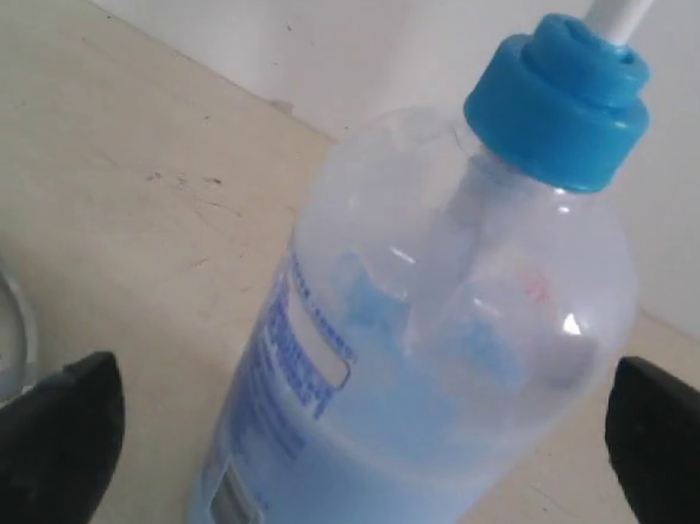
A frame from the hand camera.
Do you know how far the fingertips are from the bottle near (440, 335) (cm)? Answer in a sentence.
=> Measured at the fingertips, my distance to the bottle near (440, 335) is 1.9cm.
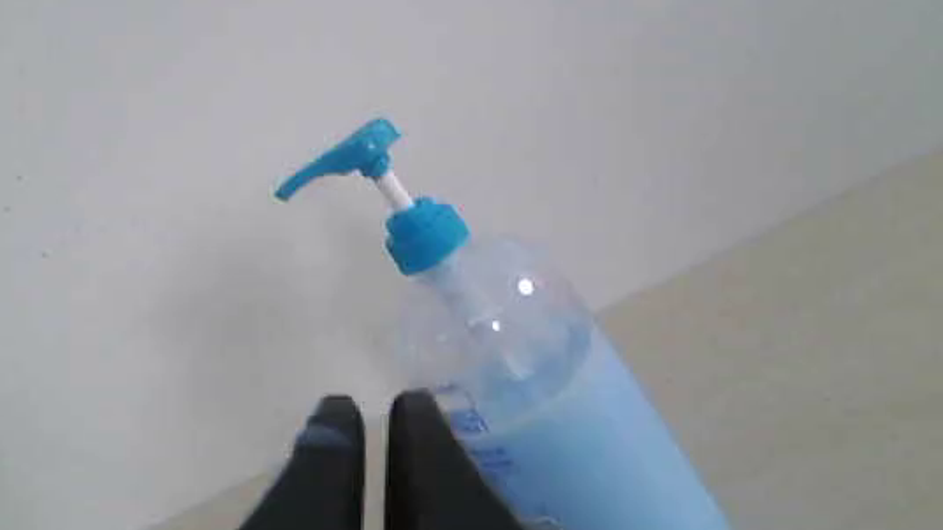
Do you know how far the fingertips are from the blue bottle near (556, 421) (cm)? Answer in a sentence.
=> Measured at the fingertips, my distance to the blue bottle near (556, 421) is 23.5cm.
